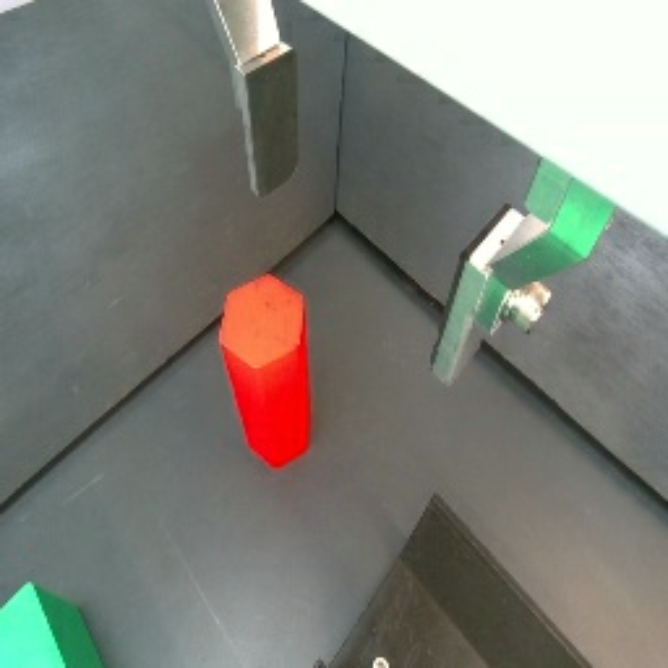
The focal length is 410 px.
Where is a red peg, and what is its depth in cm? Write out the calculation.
Pixel: (262, 330)
Opposite edges: (229, 372), (307, 368)
Apparent size = √((307 - 229)² + (372 - 368)²) = 78 px
Physical size ≈ 4.5 cm
Depth = focal length × physical size / apparent size = 410 × 4.5 / 78 = 23.7 cm
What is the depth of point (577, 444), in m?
0.304
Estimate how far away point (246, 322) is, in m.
0.230
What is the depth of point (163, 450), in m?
0.305
